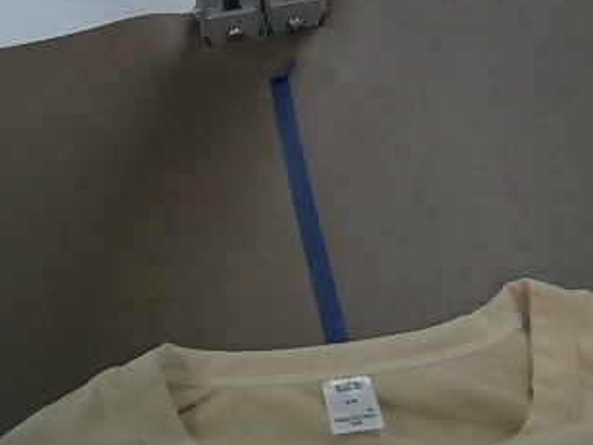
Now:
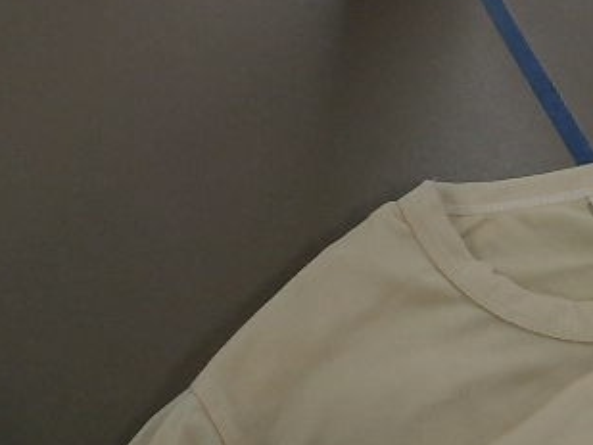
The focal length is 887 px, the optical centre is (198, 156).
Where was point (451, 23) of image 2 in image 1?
[244, 171]
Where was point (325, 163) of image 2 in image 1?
[76, 312]
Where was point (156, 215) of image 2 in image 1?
out of view
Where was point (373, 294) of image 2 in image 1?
out of view
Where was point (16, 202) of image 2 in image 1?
out of view
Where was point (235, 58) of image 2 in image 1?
[25, 187]
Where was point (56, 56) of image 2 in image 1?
out of view
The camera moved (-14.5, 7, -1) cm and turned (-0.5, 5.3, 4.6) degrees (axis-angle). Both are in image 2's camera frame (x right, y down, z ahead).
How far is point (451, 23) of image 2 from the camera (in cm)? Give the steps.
Match in image 1: (244, 171)
Lens distortion: small
Corrected for the turn = (244, 171) rotated by (0.5, -5.3, -4.6) degrees = (163, 163)
Shift in x = 163 − 451 = -288 px
Pixels from centre = 163 − 198 = -35 px
Depth = (focal length × move right − pixels from centre × move ahead) / shift = (887 × (-14.5) − (-35) × (-1)) / (-288) = (-12861.5 − 35) / (-288) = -12896.5 / (-288) = 44.8 cm
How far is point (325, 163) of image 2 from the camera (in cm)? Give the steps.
Match in image 1: (76, 312)
Lens distortion: small
Corrected for the turn = (76, 312) rotated by (0.5, -5.3, -4.6) degrees = (4, 319)
Shift in x = 4 − 325 = -321 px
Pixels from centre = 4 − 198 = -194 px
Depth = (focal length × move right − pixels from centre × move ahead) / shift = (887 × (-14.5) − (-194) × (-1)) / (-321) = (-12861.5 − 194) / (-321) = -13055.5 / (-321) = 40.7 cm
